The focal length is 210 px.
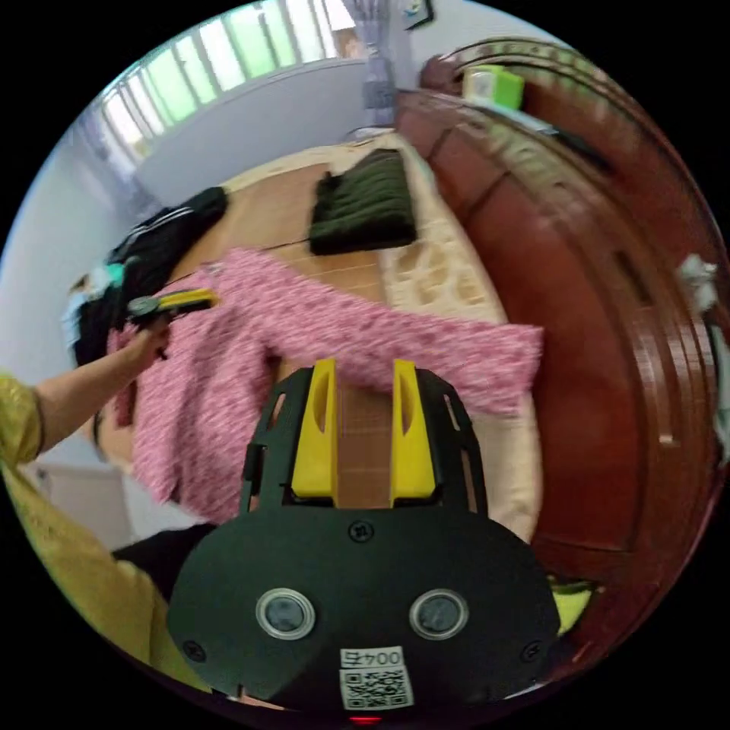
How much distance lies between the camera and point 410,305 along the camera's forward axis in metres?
0.403
